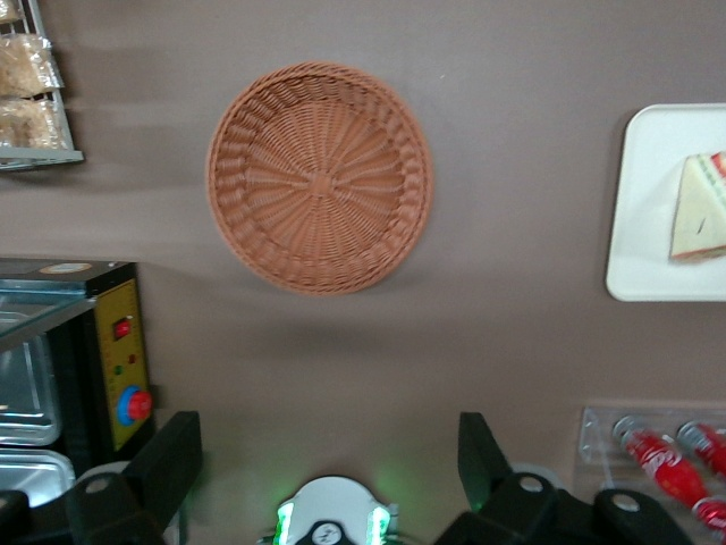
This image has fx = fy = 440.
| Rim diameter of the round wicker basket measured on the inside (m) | 0.27 |
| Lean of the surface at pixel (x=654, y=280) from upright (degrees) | 90 |
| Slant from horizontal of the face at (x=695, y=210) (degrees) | 0 |
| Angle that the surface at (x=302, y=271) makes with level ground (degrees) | 47 |
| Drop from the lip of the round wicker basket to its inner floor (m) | 0.04 |
